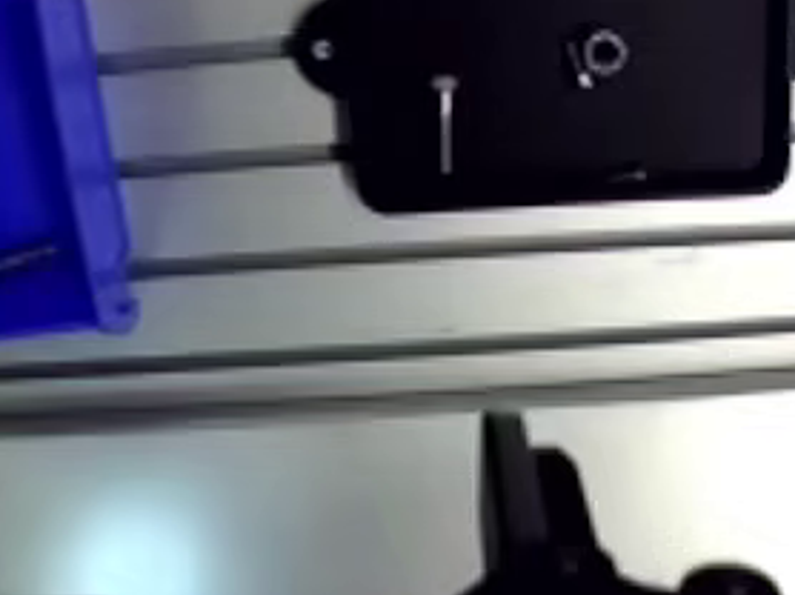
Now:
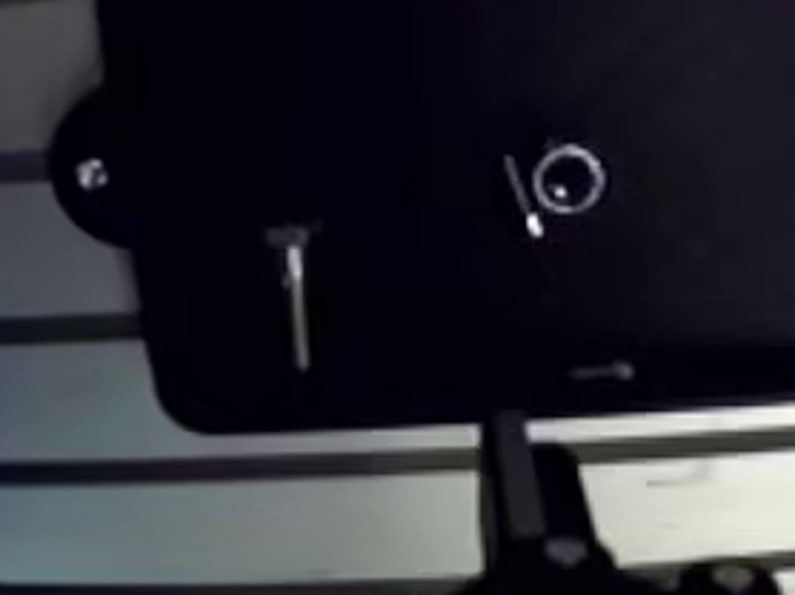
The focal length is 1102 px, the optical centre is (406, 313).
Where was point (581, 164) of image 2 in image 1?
[612, 44]
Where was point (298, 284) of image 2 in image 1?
[447, 116]
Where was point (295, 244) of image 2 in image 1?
[448, 89]
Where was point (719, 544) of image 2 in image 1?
[708, 311]
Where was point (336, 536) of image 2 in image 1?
[458, 301]
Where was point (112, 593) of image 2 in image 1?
[299, 356]
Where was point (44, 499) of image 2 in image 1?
[260, 281]
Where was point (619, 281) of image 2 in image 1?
[635, 120]
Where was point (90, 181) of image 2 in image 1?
[321, 54]
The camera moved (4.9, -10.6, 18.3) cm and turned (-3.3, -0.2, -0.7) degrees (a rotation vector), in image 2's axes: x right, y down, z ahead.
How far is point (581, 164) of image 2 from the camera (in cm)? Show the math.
Same point in image 1: (612, 44)
Lens distortion: too large to triangulate
Estimated depth ≈ 27.4 cm
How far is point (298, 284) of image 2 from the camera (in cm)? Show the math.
Same point in image 1: (447, 116)
Lens distortion: small
Corrected for the turn = (447, 116) rotated by (3.3, 0.2, 0.7) degrees = (454, 50)
Parallax in y = 50 − 284 = -234 px
Pixels from centre = 50 − 313 = -263 px
Depth = (focal length × move down − pixels from centre × move ahead) ÷ parallax = (1102 × (-10.6) − (-263) × 18.3) ÷ (-234) = (-11681.2 − (-4812.9)) ÷ (-234) = -6868.3 ÷ (-234) = 29.4 cm
